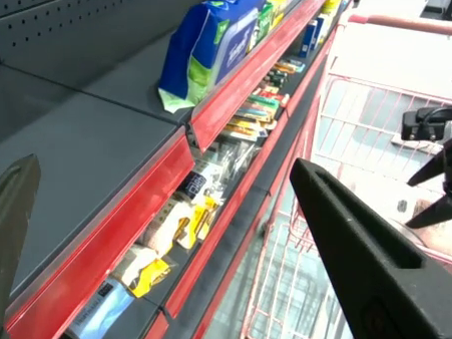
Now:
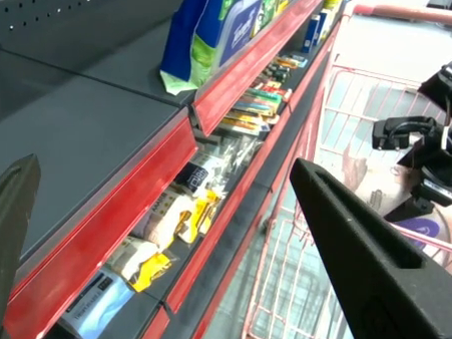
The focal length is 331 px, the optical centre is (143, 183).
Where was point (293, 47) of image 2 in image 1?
[291, 52]
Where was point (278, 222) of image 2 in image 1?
[276, 225]
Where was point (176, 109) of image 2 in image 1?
[174, 127]
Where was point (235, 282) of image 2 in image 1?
[233, 285]
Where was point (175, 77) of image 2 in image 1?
[173, 95]
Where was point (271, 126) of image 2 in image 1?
[268, 132]
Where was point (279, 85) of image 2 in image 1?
[276, 90]
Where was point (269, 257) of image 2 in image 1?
[267, 260]
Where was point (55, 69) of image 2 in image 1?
[57, 86]
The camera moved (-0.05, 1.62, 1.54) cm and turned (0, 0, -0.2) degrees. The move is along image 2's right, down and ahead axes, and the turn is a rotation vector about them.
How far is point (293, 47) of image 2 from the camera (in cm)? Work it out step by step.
In image 1: (291, 52)
Lens distortion: small
With the camera's turn undone = (291, 52) rotated by (0, 0, 0.2) degrees = (291, 53)
Shift in y = 53 - 47 = 6 px, too small to triangulate
Depth ≈ 140.2 cm
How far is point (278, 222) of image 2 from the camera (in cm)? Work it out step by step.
In image 1: (276, 225)
Lens distortion: small
With the camera's turn undone = (276, 225) rotated by (0, 0, 0.2) degrees = (276, 225)
Shift in y = 225 - 222 = 3 px, too small to triangulate
Depth ≈ 138.0 cm
